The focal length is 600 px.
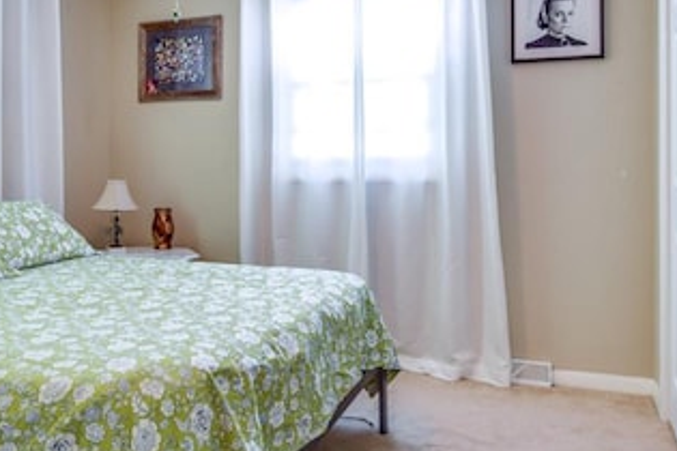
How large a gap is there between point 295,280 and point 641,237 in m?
1.78

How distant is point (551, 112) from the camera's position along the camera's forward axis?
3074 mm

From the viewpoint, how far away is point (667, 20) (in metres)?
2.47

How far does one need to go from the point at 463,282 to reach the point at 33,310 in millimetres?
2068

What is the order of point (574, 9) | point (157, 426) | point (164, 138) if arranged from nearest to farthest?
point (157, 426), point (574, 9), point (164, 138)

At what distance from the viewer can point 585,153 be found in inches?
120

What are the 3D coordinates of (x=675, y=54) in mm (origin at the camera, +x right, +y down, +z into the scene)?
(1359, -695, 2357)

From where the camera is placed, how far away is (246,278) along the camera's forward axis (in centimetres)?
248

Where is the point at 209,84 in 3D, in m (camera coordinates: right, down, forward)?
(-0.83, -0.91, 3.72)

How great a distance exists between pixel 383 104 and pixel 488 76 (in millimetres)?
585

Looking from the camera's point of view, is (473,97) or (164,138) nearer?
(473,97)

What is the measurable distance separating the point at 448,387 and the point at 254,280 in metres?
1.29

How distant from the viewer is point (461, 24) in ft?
9.96

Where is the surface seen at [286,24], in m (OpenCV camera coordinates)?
(-0.30, -1.18, 3.37)

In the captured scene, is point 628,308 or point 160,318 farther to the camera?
point 628,308

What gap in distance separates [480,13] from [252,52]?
4.41 feet

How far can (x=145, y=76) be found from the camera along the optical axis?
3884 mm

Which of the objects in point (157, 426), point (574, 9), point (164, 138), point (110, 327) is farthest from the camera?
point (164, 138)

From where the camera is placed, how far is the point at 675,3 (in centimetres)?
233

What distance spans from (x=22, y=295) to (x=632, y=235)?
9.03ft

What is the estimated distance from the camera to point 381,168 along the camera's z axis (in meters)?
3.34

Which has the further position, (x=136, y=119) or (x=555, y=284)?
(x=136, y=119)

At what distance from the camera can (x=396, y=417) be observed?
2826 millimetres
